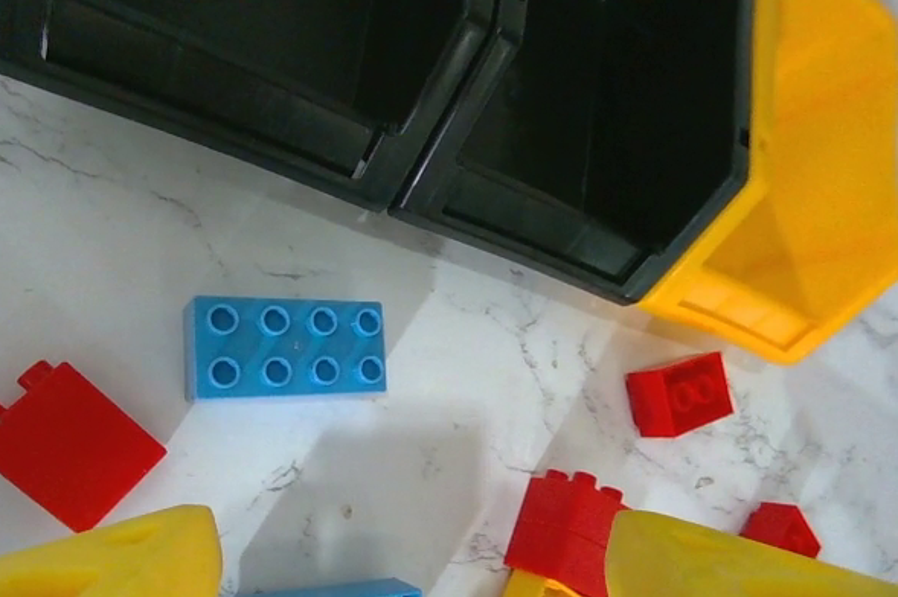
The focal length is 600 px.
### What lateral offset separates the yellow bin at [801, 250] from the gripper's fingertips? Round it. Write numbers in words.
right by twenty centimetres

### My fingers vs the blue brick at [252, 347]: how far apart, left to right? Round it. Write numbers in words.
left by five centimetres

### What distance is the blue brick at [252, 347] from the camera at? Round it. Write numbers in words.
eighteen centimetres

